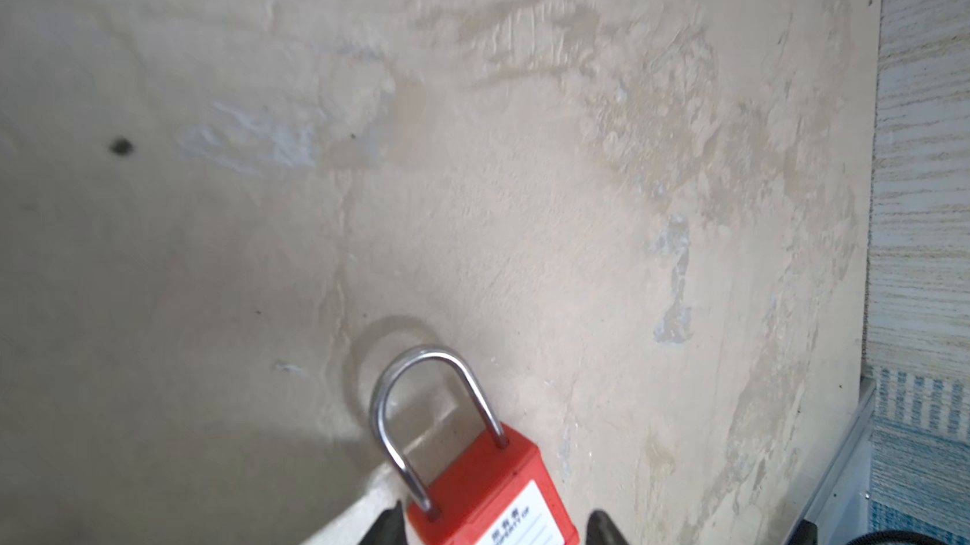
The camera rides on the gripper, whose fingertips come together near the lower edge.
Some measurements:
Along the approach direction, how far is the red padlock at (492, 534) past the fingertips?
1 centimeter
